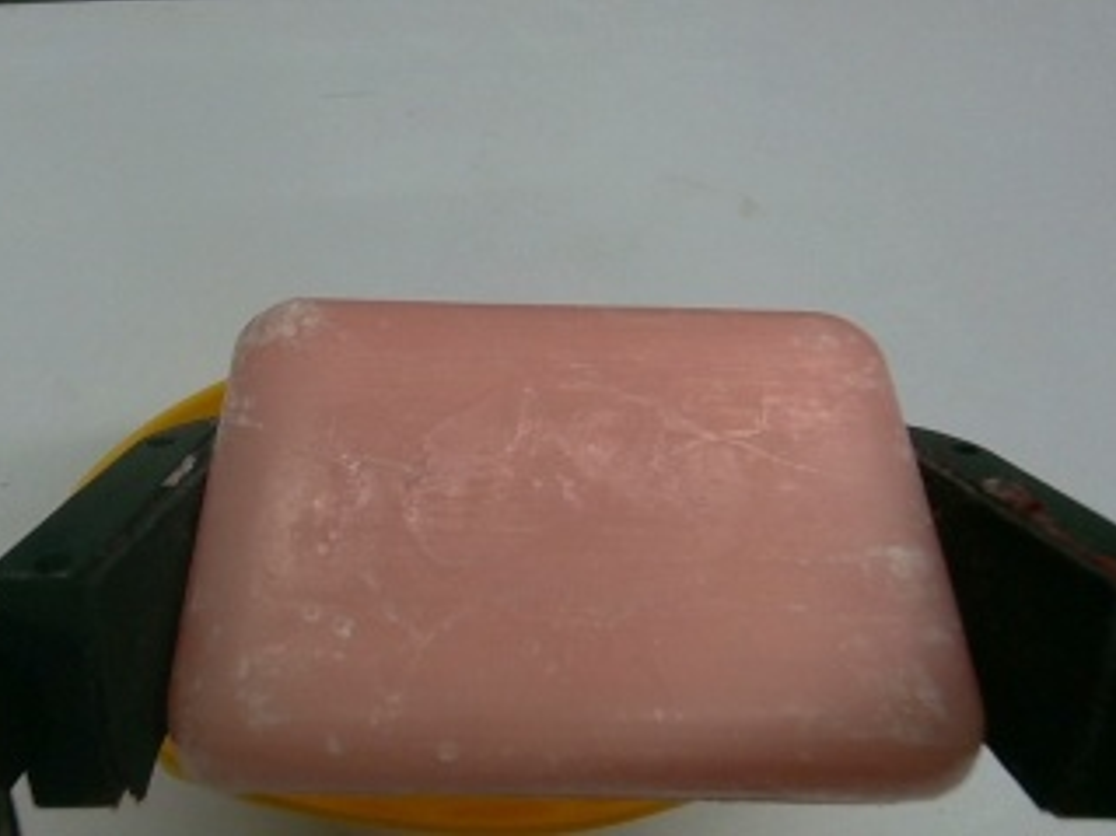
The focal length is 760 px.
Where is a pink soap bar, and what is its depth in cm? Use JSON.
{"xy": [568, 582], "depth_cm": 7.2}
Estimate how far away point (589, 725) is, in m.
0.067
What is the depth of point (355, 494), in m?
0.076
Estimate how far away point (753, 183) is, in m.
0.243
